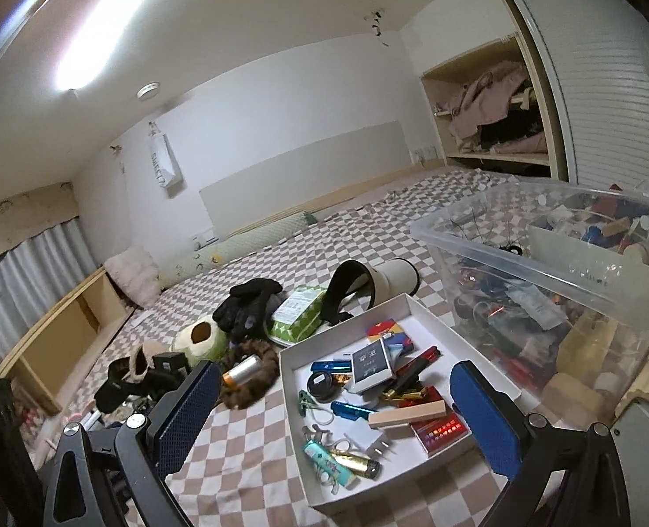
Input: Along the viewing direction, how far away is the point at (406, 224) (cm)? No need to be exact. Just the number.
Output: 92
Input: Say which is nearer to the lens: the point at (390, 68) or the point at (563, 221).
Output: point at (563, 221)
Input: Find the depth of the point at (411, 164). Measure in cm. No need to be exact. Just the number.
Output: 143
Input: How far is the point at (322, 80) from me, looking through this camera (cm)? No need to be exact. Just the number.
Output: 120
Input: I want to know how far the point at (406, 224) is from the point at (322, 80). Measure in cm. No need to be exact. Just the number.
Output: 93
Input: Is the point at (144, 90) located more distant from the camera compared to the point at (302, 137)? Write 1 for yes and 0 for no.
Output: 0
